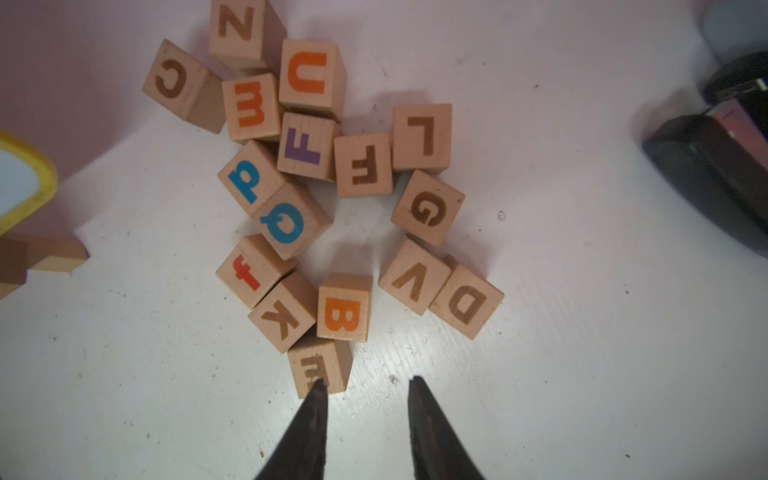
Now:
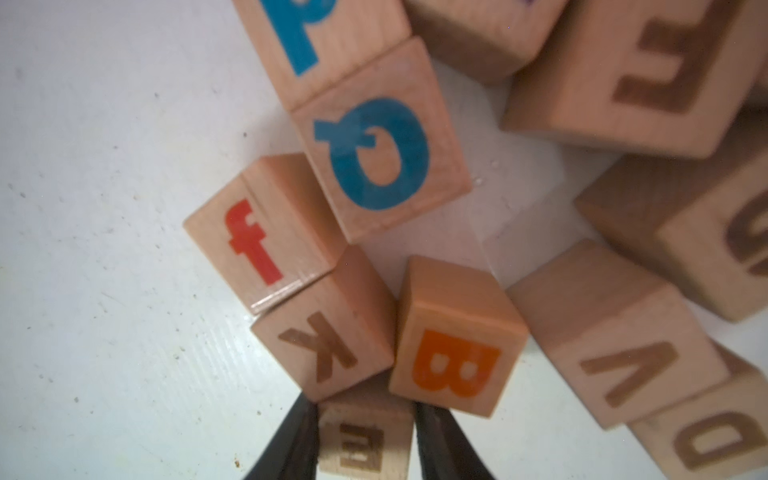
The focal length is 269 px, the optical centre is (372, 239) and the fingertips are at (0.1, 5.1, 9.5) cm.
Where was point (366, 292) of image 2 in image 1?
[301, 288]
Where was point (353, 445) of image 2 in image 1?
[310, 371]
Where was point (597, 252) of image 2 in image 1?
[402, 237]
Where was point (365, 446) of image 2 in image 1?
[316, 370]
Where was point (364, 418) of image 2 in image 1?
[311, 352]
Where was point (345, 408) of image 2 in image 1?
[299, 350]
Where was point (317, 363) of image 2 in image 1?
[280, 329]
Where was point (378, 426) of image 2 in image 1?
[318, 353]
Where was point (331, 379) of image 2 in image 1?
[288, 336]
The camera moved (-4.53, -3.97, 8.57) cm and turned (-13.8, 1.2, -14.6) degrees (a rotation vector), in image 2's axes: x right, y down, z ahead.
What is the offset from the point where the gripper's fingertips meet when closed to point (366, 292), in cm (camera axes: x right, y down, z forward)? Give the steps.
Same point in image 1: (301, 288)
Lens distortion: small
Corrected for the turn = (301, 288) rotated by (13.8, -1.2, 14.6) degrees = (294, 203)
Shift in y = 203 - 292 = -89 px
Pixels from centre = 203 - 239 = -36 px
Depth = (focal length · move down - pixels from centre · move ahead) / shift = (269 · (-3.97) - (-36) · 8.57) / (-89) = (-1067.93 - (-308.52)) / (-89) = -759.41 / (-89) = 8.5 cm
Right of the camera = (x - centre x) · depth / focal length = (366 - 372) · 8.5 / 269 = -0.2 cm
Down from the camera = (y - centre y) · depth / focal length = (292 - 239) · 8.5 / 269 = 1.7 cm
From the fingertips = (right, down, depth) - fingertips = (-0.2, 1.7, 8.5) - (0.1, 5.1, 9.5) = (-0.3, -3.4, -1.0) cm
Between the fingers? no
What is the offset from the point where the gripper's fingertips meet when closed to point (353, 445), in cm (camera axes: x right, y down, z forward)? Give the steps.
Same point in image 1: (310, 371)
Lens distortion: small
Corrected for the turn = (310, 371) rotated by (13.8, -1.2, 14.6) degrees = (288, 280)
Shift in y = 280 - 445 = -165 px
Pixels from centre = 280 - 239 = 41 px
Depth = (focal length · move down - pixels from centre · move ahead) / shift = (269 · (-3.97) - 41 · 8.57) / (-165) = (-1067.93 - 351.37) / (-165) = -1419.3 / (-165) = 8.6 cm
Right of the camera ≈ -0.6 cm
Down from the camera ≈ 6.1 cm
From the fingertips = (right, down, depth) - fingertips = (-0.6, 6.1, 8.6) - (0.1, 5.1, 9.5) = (-0.7, 1.0, -0.9) cm
Between the fingers? yes
